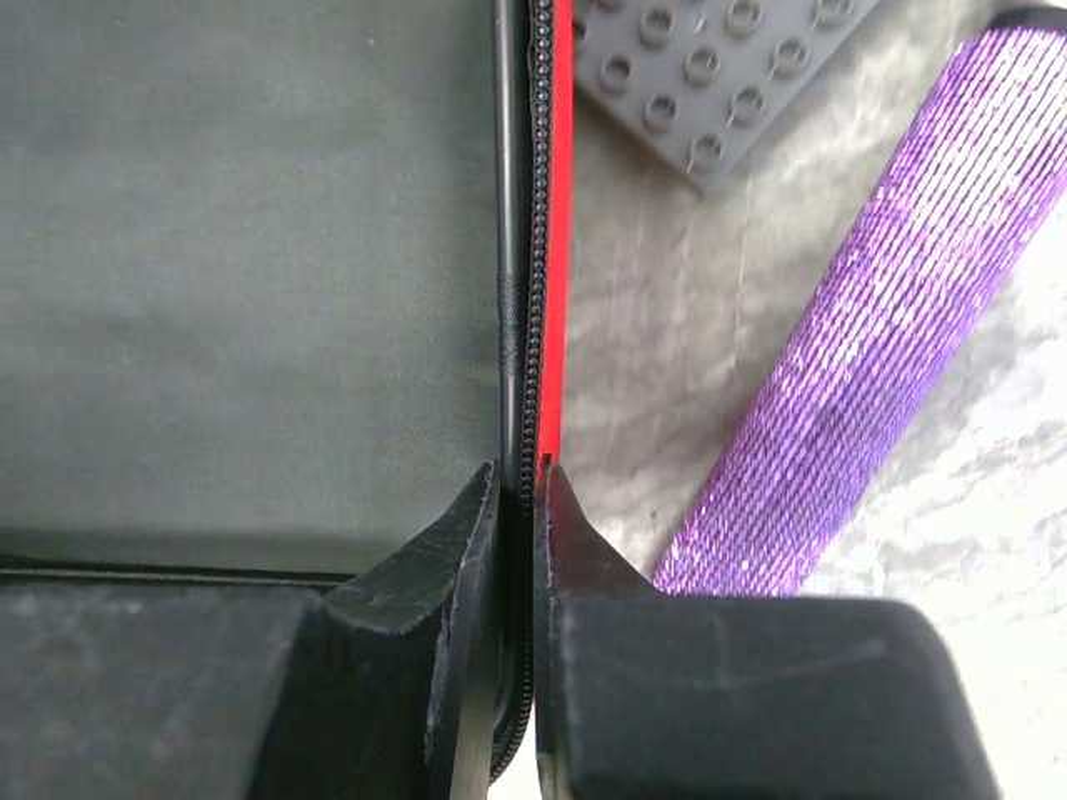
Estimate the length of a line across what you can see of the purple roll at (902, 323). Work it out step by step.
True span ≈ 3.8 cm
Edge pixels: (824, 276), (952, 353)
Apparent span = √((952 - 824)² + (353 - 276)²) = 149 px
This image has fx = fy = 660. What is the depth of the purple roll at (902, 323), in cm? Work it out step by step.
Distance = focal length × true span / apparent span = 660 × 3.8 / 149 = 16.8 cm
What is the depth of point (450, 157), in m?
0.19
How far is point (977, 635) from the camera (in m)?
0.21
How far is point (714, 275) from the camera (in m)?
0.20
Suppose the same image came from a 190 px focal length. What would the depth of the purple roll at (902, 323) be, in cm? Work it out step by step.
Distance = focal length × true span / apparent span = 190 × 3.8 / 149 = 4.8 cm
